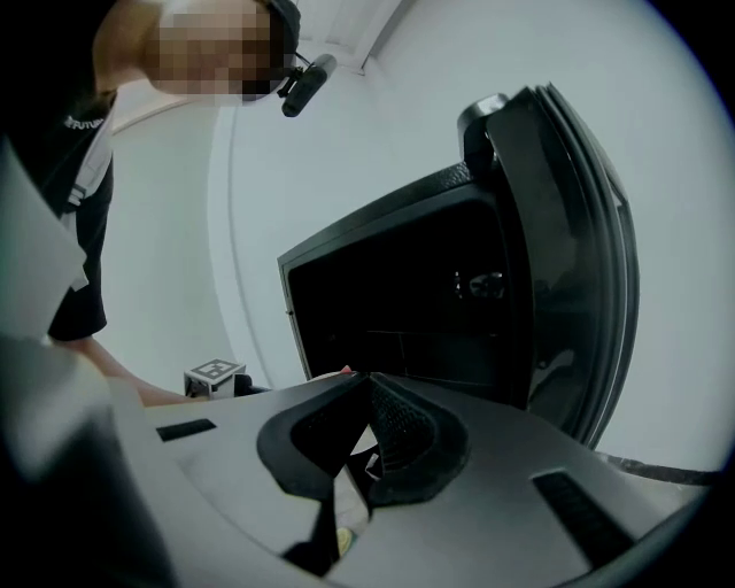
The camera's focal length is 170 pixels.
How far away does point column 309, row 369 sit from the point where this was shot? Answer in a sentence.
The distance between the lens and point column 309, row 369 is 32.4 cm.

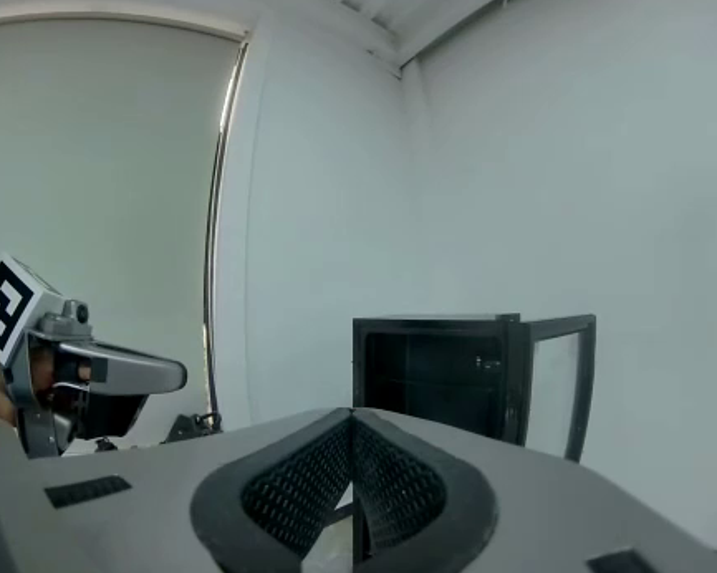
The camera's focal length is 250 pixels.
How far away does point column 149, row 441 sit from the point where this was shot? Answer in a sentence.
The distance between the lens and point column 149, row 441 is 70.4 cm.

